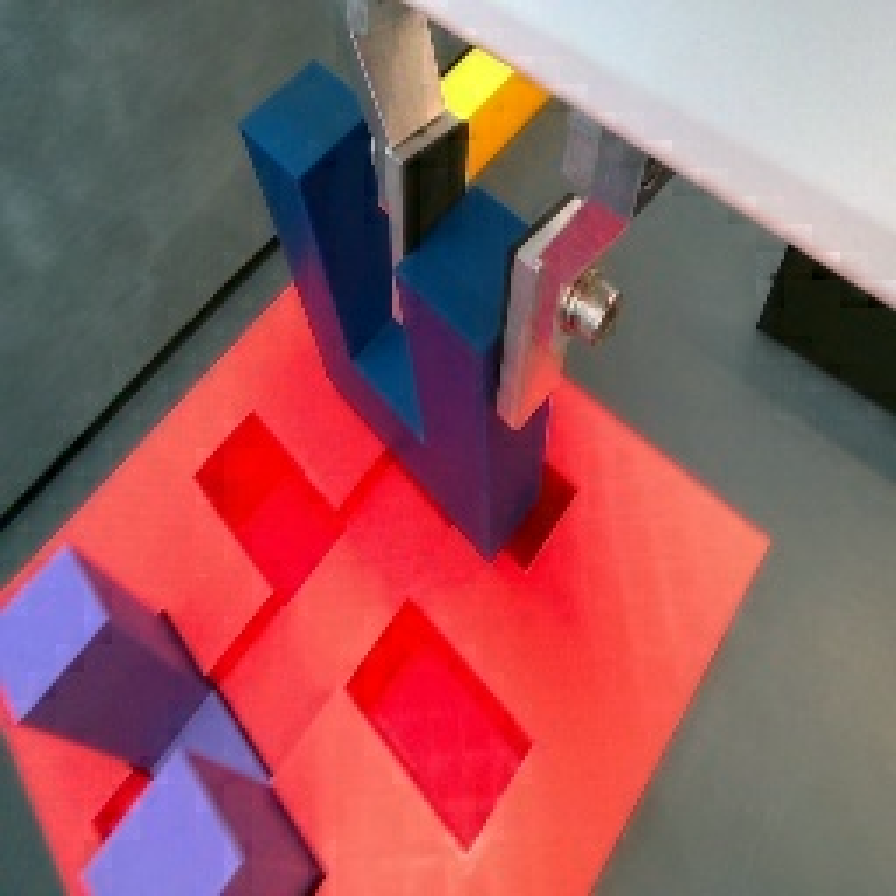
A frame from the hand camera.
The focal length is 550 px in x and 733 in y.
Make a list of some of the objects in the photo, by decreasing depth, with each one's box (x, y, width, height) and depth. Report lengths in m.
1. yellow block: [441, 49, 109, 133], 0.358 m
2. black block: [760, 248, 136, 162], 0.264 m
3. red board with slots: [0, 290, 766, 606], 0.231 m
4. purple block: [158, 693, 112, 91], 0.207 m
5. purple block: [0, 550, 206, 220], 0.159 m
6. purple block: [84, 752, 238, 144], 0.134 m

